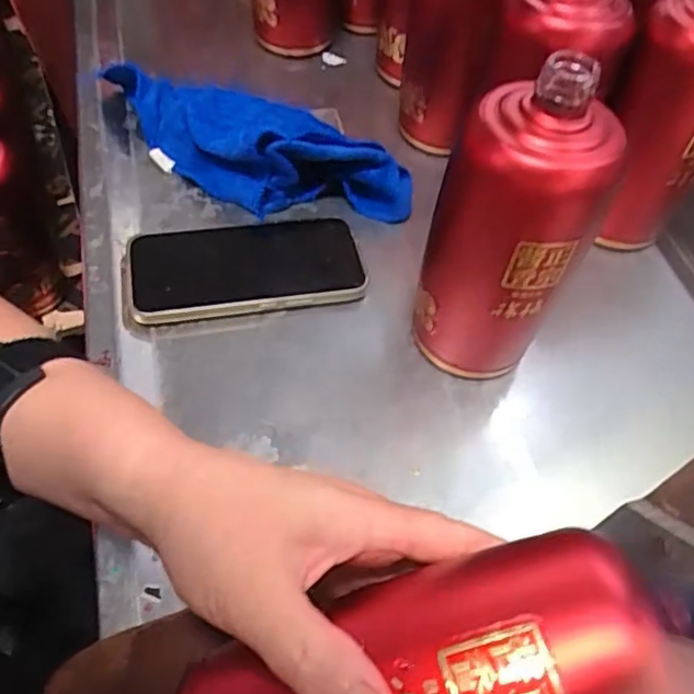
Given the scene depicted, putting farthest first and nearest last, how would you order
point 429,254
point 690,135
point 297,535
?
point 690,135
point 429,254
point 297,535

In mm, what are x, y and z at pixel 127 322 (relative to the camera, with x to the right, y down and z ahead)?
(-140, -15, 408)

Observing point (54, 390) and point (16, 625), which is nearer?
point (54, 390)

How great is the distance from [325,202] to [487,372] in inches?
7.38

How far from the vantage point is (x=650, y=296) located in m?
0.51

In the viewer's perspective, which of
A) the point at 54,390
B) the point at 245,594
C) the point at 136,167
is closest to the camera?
the point at 245,594

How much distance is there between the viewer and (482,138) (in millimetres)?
300

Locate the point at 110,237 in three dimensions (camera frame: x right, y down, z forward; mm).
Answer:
(-165, -76, 445)

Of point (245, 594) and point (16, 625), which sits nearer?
point (245, 594)

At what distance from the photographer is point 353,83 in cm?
59.9

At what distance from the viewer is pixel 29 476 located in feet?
0.91

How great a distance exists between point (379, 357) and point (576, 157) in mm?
178

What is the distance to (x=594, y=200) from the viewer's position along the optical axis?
30.1 centimetres

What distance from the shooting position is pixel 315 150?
0.46 meters

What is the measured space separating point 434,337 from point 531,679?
22.7 centimetres

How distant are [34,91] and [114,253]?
46.7 cm

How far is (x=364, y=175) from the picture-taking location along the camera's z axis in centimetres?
47.8

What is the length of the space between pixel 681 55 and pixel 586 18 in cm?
6.6

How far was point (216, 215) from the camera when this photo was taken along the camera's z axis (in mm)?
472

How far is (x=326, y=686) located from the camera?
189 mm

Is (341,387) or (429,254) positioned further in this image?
(341,387)

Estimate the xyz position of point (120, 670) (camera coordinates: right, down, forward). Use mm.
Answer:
(-91, 130, 257)

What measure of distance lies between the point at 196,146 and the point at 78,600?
0.32m
